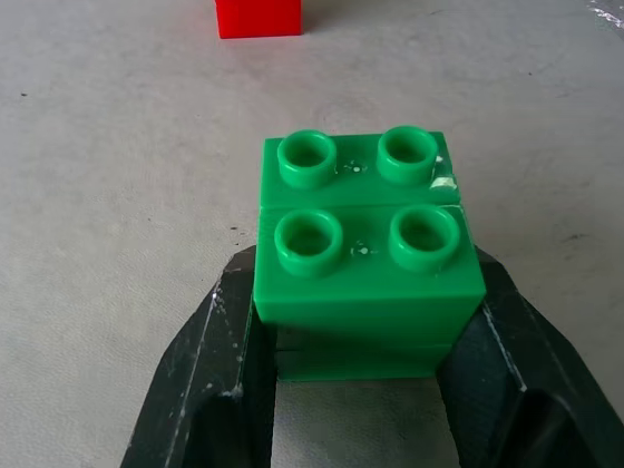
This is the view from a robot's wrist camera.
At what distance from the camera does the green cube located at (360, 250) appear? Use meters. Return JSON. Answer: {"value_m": 0.069}
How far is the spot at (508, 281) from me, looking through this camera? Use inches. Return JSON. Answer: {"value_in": 2.9}
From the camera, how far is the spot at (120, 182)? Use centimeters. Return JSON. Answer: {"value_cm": 12.6}
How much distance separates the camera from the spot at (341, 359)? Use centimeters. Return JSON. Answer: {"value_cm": 8.3}
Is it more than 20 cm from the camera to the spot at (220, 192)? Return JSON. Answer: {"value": false}
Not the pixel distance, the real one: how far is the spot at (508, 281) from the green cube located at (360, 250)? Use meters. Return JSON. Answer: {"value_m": 0.026}
